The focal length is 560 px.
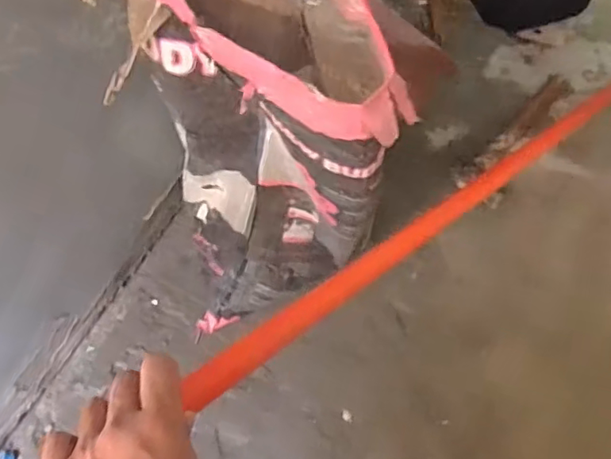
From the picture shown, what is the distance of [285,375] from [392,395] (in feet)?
0.48

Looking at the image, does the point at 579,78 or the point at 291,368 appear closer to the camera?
the point at 291,368

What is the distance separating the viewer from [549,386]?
777 mm

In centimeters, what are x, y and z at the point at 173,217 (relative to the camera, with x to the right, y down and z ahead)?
(-21.5, -2.0, 89.4)

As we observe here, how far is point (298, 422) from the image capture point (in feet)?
2.51

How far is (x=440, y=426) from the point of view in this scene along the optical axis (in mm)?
751

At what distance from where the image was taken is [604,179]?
0.91m

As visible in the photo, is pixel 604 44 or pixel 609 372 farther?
pixel 604 44

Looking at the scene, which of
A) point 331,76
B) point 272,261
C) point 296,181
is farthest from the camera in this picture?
point 272,261

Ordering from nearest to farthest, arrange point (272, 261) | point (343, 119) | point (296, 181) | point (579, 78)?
point (343, 119) → point (296, 181) → point (272, 261) → point (579, 78)

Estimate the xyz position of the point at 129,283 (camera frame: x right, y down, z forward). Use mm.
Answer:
(-273, 82, 860)

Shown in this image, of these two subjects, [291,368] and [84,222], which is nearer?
[84,222]

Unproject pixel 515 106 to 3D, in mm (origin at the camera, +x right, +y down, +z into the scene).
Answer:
(389, -232, 1038)

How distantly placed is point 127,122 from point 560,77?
761mm

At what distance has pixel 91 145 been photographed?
2.179 ft

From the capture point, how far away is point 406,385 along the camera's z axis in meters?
0.78

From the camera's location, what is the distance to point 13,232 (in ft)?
2.01

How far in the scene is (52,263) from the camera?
2.270ft

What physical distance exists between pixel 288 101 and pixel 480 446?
0.55 m

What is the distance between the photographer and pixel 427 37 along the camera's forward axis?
1.01 m

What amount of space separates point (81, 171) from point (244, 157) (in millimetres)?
203

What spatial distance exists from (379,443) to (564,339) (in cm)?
29.7

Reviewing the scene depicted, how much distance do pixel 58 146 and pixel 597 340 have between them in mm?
751
